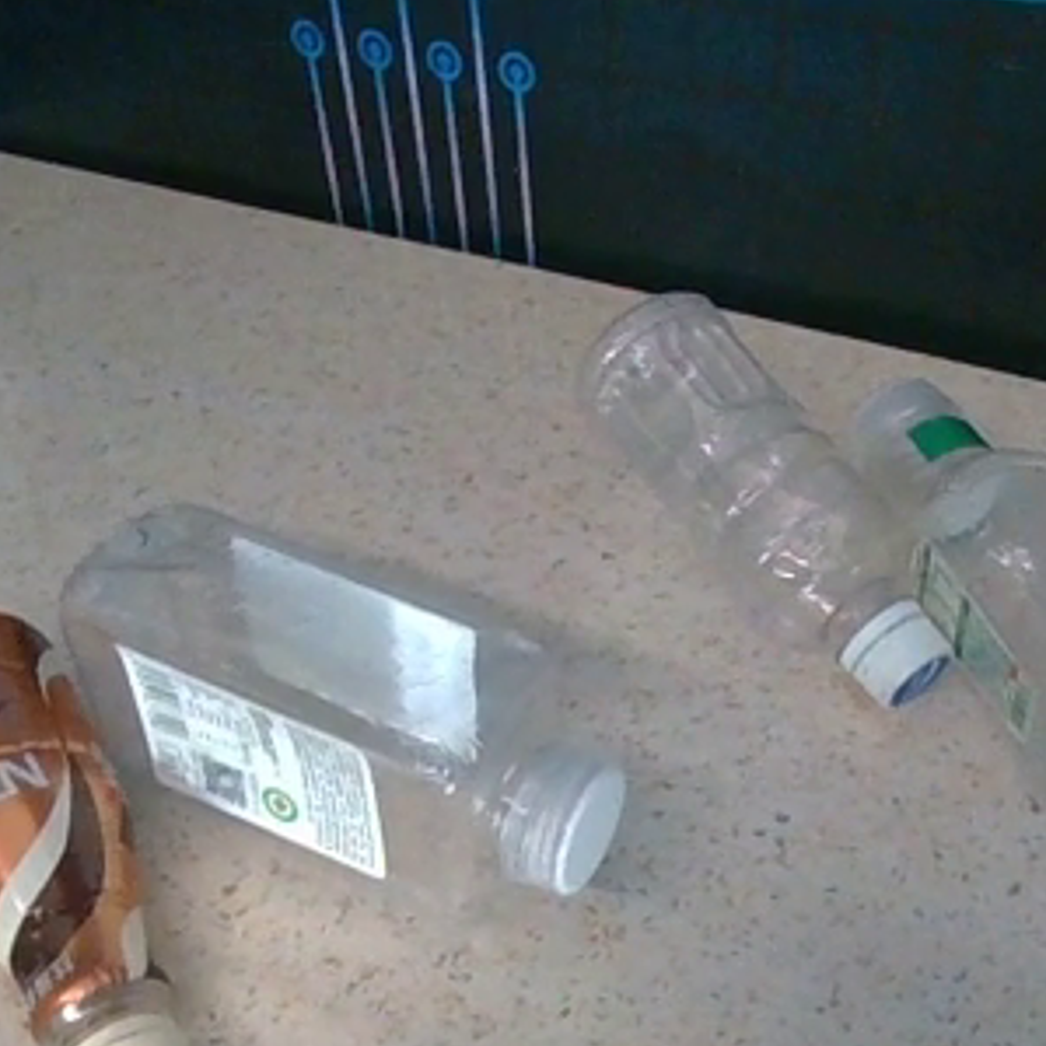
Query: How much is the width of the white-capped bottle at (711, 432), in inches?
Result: 2.1 in, roughly.
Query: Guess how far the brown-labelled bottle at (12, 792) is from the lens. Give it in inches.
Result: I'd estimate 14.8 in.
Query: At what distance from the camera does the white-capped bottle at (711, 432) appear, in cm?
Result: The white-capped bottle at (711, 432) sits about 45.1 cm away.
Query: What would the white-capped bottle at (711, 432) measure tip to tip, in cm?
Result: Approximately 16.3 cm.
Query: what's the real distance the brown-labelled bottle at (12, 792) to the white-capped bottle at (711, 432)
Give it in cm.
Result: Roughly 24.1 cm in a straight line.
